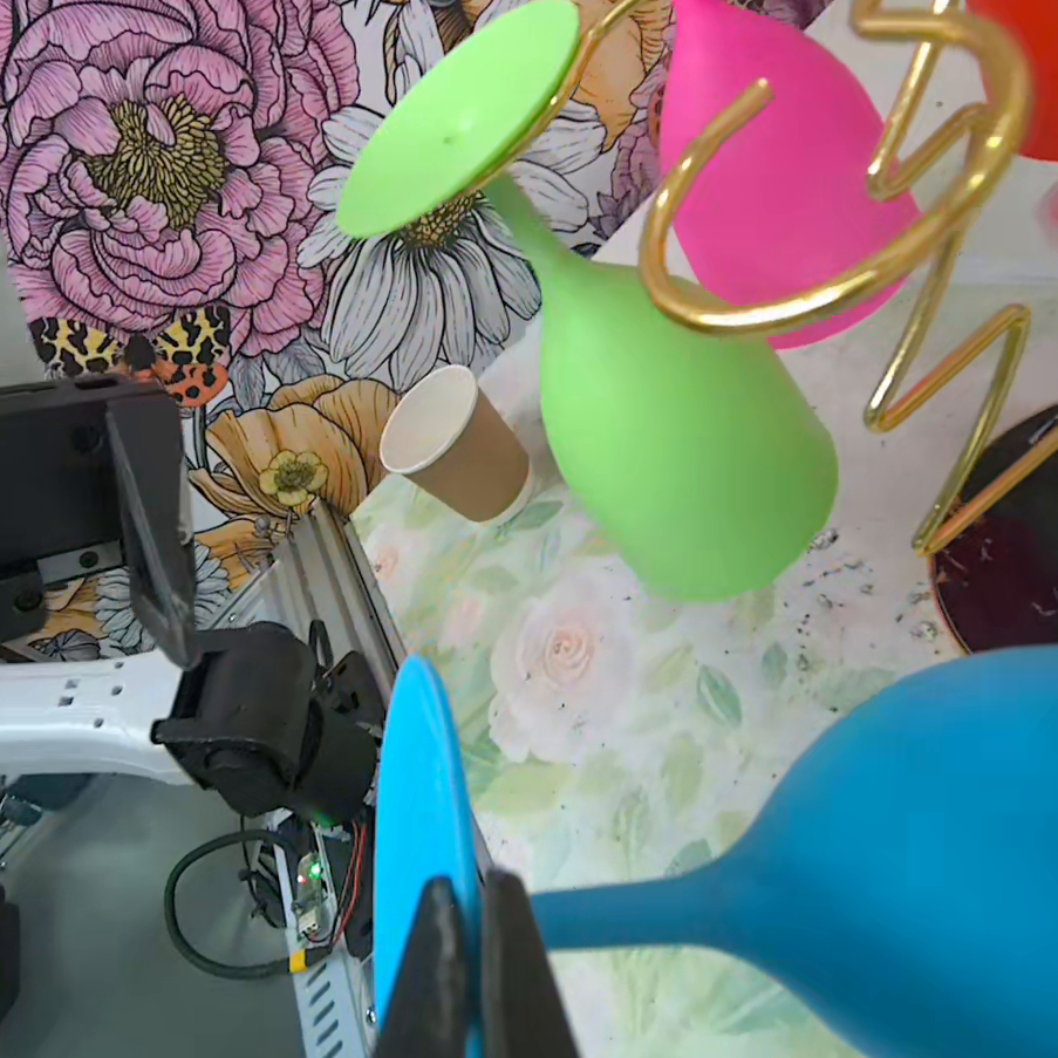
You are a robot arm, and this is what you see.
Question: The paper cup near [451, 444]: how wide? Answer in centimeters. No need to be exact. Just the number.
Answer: 7

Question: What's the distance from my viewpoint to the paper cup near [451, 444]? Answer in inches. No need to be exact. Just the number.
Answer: 21

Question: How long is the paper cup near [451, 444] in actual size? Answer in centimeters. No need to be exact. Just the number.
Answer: 11

